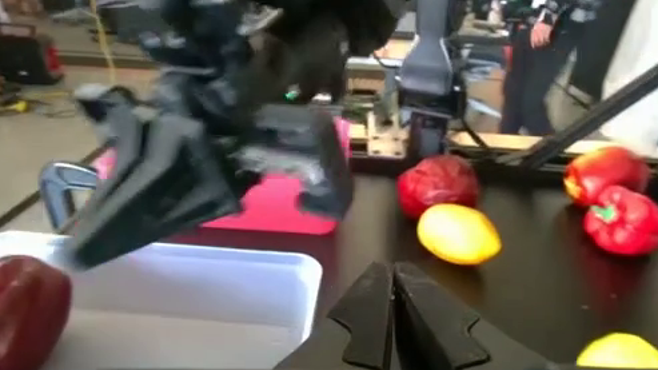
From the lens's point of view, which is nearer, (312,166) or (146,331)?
(312,166)

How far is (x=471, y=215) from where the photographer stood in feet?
1.31

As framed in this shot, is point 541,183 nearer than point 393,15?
No

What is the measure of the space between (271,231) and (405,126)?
13.50 inches

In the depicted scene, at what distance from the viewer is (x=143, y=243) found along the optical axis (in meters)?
0.21

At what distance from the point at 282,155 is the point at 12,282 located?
216 millimetres

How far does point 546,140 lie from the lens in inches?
22.57

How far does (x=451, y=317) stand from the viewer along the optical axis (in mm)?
72

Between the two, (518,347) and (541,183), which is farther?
(541,183)

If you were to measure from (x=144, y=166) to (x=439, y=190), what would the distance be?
313mm

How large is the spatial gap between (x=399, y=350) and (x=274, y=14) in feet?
0.71

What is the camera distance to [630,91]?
522 mm

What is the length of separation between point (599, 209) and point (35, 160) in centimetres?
292.5

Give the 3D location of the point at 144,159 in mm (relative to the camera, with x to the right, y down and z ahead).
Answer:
(-86, -12, 210)

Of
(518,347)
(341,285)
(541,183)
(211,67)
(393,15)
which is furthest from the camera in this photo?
(541,183)

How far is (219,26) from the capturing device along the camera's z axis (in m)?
0.20

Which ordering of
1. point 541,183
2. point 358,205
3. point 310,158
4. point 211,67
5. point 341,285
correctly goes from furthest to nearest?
point 541,183 > point 358,205 > point 341,285 > point 211,67 > point 310,158

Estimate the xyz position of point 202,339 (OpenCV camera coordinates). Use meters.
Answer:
(-0.097, 0.119, 0.330)

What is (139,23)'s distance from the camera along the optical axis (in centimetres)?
20.5

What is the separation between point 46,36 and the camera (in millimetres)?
3702

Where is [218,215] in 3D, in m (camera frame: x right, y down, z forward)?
(-0.056, 0.016, 0.225)

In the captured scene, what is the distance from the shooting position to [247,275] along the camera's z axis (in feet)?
1.08
